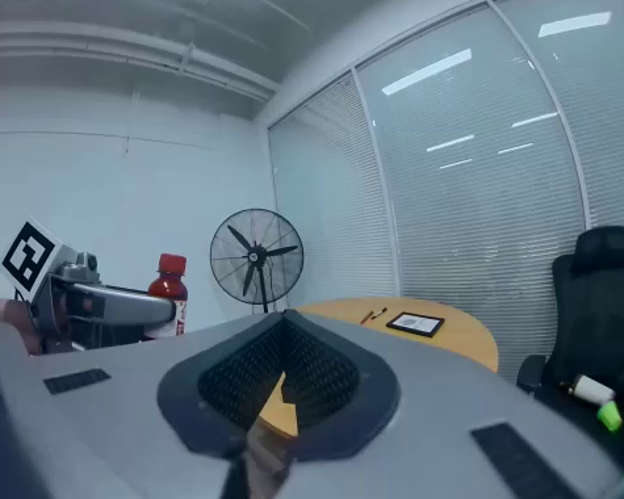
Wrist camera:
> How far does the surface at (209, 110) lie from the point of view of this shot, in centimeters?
156
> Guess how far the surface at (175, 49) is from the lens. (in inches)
32
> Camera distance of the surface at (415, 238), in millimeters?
1122
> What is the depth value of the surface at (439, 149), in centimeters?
93
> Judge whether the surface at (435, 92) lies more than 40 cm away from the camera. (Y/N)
Y
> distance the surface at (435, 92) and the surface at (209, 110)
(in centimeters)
201
